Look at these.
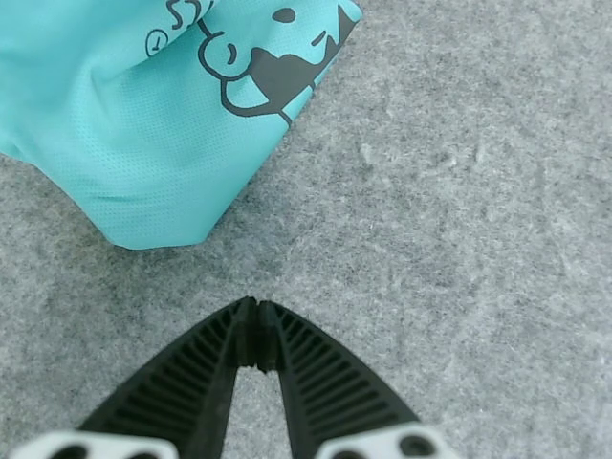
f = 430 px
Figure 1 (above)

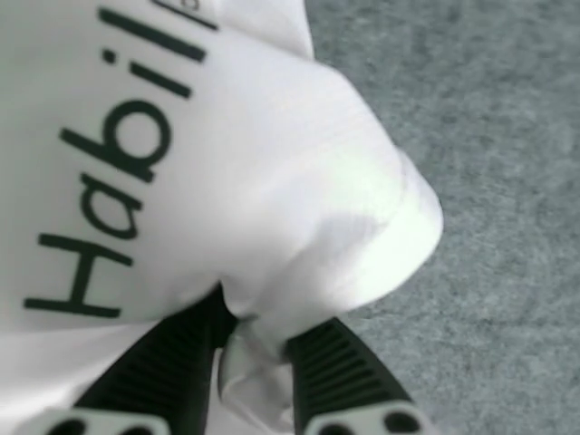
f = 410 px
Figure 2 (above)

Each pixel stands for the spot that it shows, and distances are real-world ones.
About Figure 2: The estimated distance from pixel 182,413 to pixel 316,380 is 3 centimeters.
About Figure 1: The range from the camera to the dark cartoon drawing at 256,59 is 19 centimeters.
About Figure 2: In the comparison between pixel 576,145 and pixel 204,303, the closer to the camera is pixel 204,303.
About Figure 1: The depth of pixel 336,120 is 21 centimeters.
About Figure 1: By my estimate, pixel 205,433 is 8 centimeters from the camera.
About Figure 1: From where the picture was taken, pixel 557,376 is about 18 centimeters away.
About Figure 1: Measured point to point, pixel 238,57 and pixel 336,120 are 5 centimeters apart.
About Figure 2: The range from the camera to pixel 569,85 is 15 centimeters.
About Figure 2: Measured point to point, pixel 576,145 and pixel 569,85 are 2 centimeters apart.
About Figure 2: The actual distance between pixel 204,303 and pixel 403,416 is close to 6 centimeters.
